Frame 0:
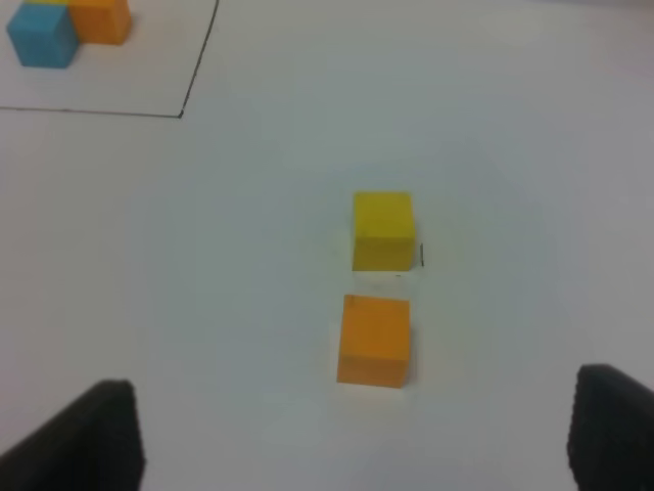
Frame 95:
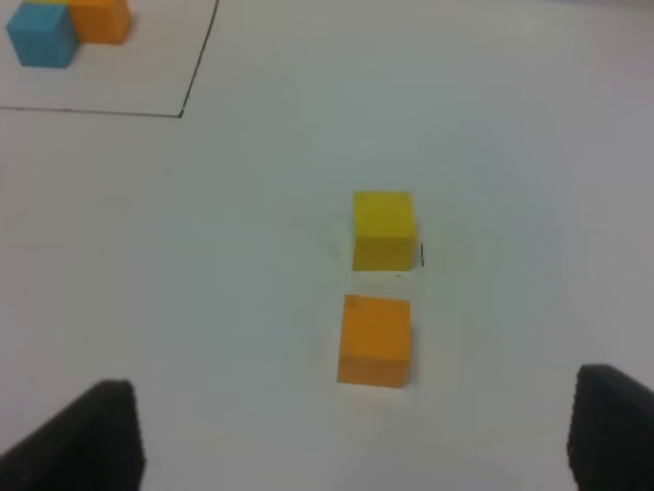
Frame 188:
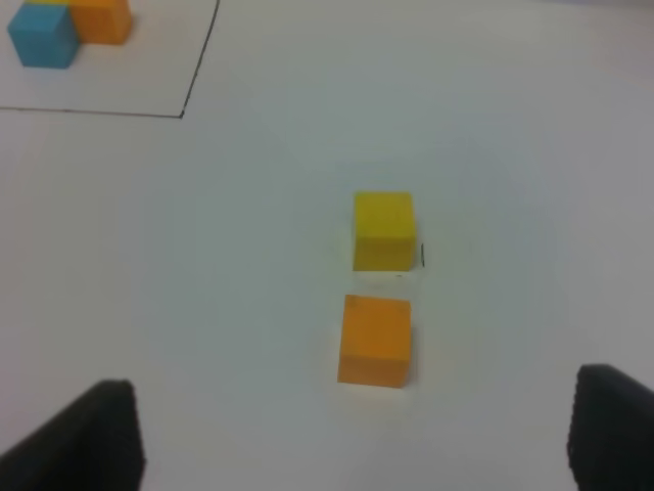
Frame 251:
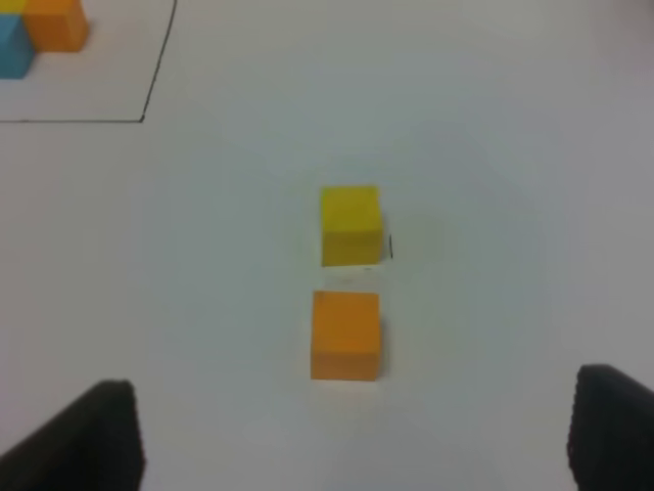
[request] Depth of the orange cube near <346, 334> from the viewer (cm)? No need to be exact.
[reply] 36
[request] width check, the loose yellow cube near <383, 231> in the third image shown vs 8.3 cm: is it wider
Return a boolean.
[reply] False
